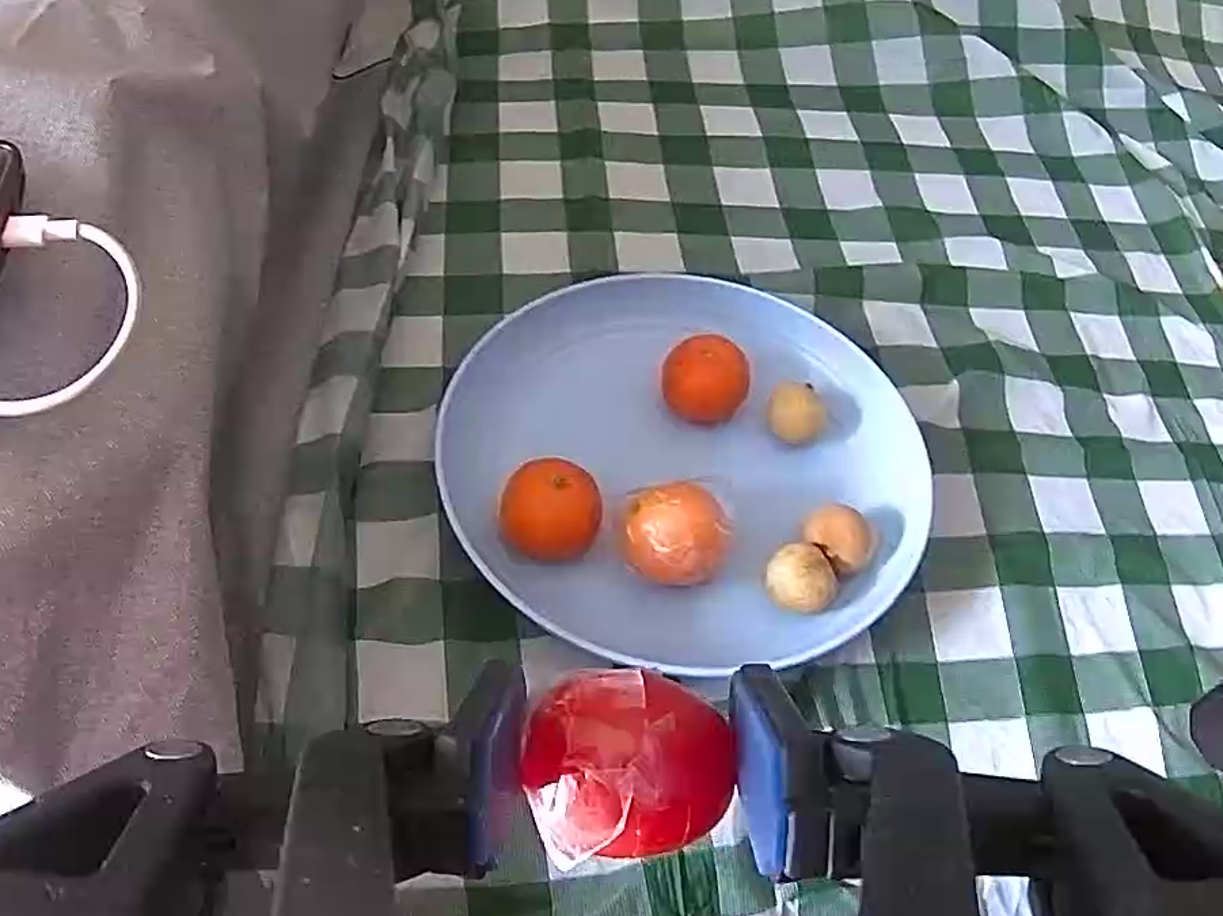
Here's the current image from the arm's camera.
### Can you estimate how wide the orange at (553, 500) actually is (cm)? Digits only.
3.7

### Can you tell me which is farther away, the orange at (553, 500) or the pale blue plate?
pale blue plate

### Estimate how far the small round brownish fruit at (801, 580) lies from the orange at (553, 500) in the physical scene. (Unit: cm) Digits only.
9.4

